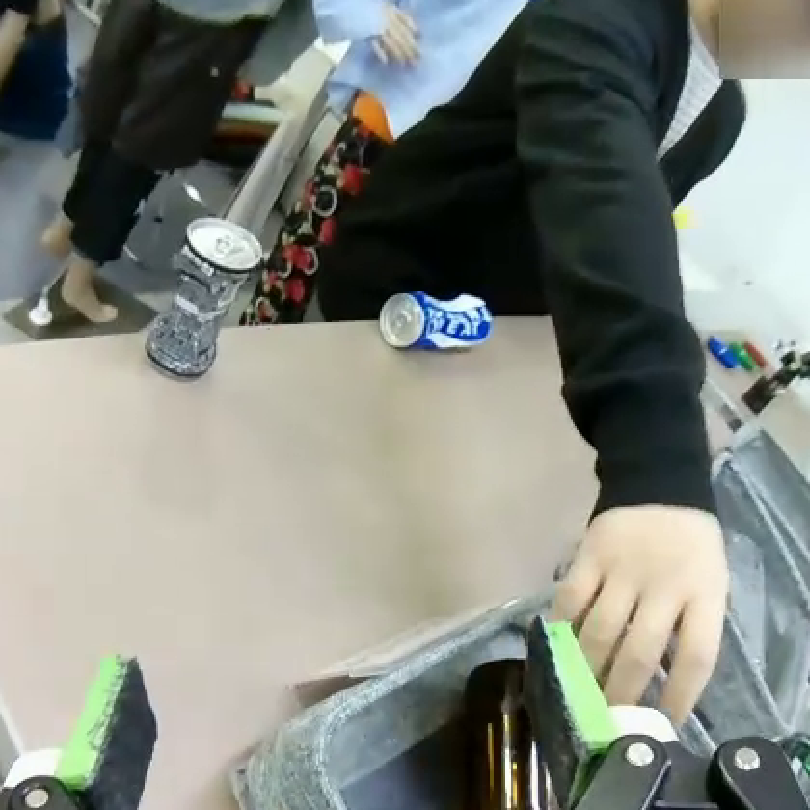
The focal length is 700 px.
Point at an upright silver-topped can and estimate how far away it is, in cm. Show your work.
Position in the image: (197, 299)
Opposite edges: (174, 377), (232, 221)
Apparent size = sqrt((232 - 174)^2 + (377 - 221)^2) = 166 px
Physical size ≈ 11.9 cm
Distance from the camera = focal length * physical size / apparent size = 700 * 11.9 / 166 = 50.2 cm
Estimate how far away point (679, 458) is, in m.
0.347
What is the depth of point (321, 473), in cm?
50.8
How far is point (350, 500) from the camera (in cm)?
50.4
